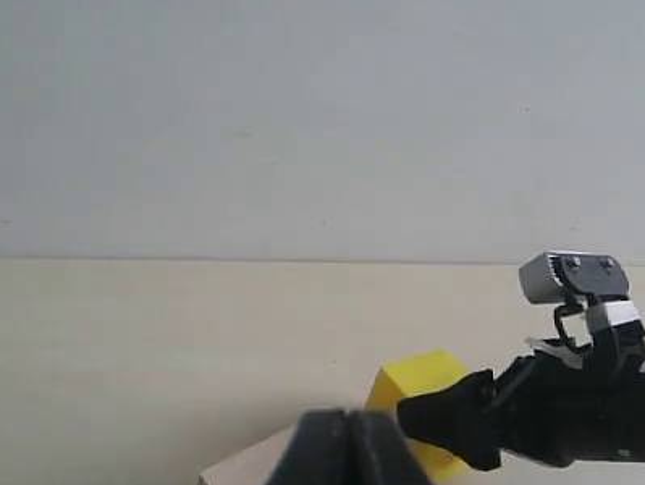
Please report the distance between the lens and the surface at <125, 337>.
That's 59.4 cm.

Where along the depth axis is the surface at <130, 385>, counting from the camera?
Approximately 55.6 cm.

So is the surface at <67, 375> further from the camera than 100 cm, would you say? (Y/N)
N.

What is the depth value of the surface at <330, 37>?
The camera is 59.3 cm from the surface at <330, 37>.

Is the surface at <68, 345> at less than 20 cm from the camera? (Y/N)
N.

